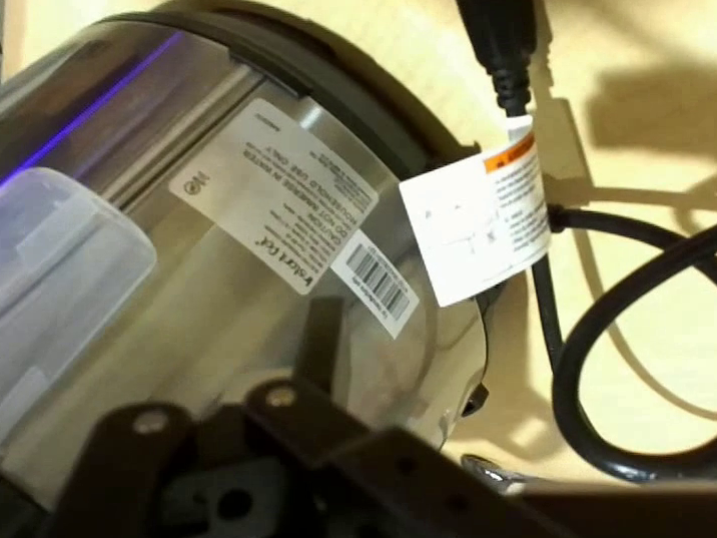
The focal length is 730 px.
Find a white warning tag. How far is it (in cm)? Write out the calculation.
Pixel: (286, 197)
Edge pixels: (211, 139), (343, 243)
Apparent size = sqrt((343 - 211)**2 + (243 - 139)**2) = 168 px
Physical size ~ 6.0 cm
Depth = focal length * physical size / apparent size = 730 * 6.0 / 168 = 26.1 cm
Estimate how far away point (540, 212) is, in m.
0.260
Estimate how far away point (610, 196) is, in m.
0.308
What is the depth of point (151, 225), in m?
0.240
